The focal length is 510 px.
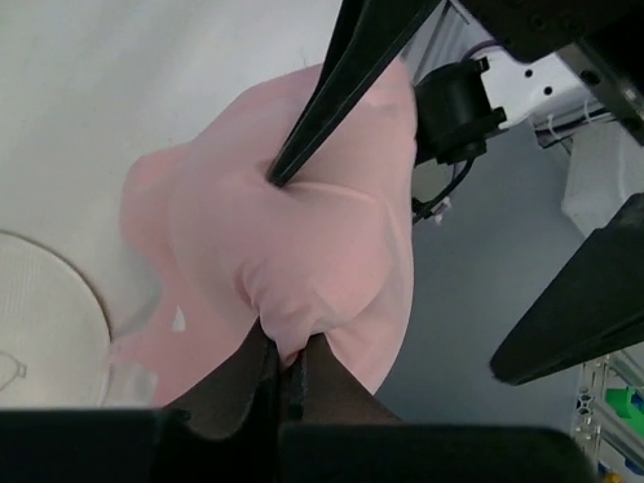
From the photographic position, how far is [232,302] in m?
0.14

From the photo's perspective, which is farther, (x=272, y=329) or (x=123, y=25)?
(x=123, y=25)

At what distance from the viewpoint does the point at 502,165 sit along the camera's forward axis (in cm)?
73.2

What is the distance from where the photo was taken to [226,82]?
1.563 ft

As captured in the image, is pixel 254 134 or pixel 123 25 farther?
pixel 123 25

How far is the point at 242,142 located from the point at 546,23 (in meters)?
0.09

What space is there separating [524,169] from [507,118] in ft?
1.15

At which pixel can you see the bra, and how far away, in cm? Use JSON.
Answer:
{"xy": [291, 238], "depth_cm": 12.3}

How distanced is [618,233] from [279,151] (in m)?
0.10

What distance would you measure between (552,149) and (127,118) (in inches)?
26.64

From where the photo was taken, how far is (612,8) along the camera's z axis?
0.383ft

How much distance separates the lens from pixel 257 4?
51.7 cm

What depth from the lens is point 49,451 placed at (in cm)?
3.1

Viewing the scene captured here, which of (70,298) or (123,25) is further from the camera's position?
(123,25)

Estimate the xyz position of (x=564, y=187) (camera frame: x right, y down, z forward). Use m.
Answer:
(0.391, -0.086, 0.823)

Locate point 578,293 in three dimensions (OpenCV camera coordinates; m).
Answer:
(0.074, 0.015, 0.147)

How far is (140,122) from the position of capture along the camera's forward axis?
1.366ft

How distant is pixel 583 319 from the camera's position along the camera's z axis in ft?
0.45
